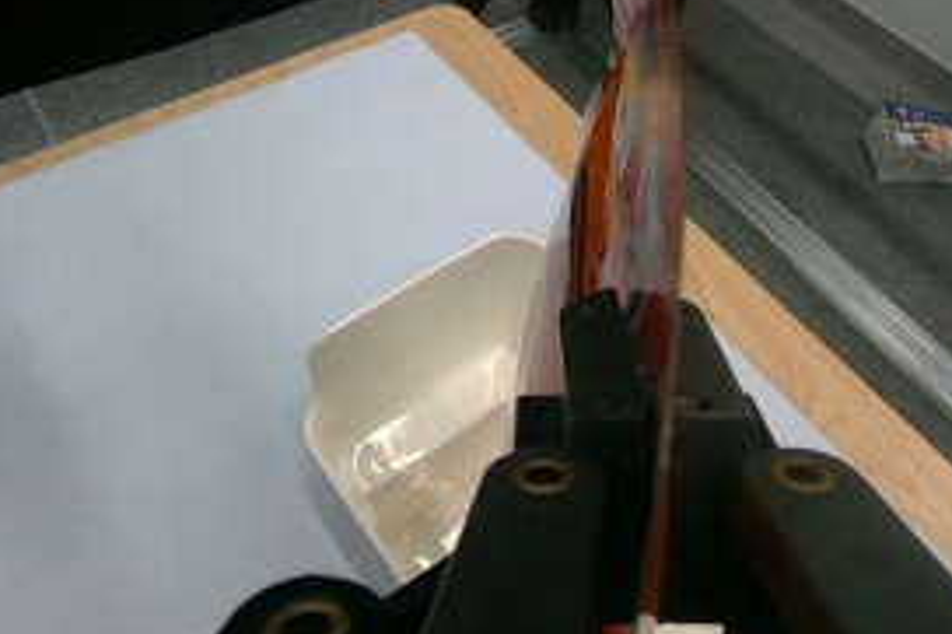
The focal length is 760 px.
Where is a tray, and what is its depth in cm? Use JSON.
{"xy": [421, 397], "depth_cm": 41.4}
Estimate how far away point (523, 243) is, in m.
0.377
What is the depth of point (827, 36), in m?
1.733
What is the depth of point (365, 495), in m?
0.381
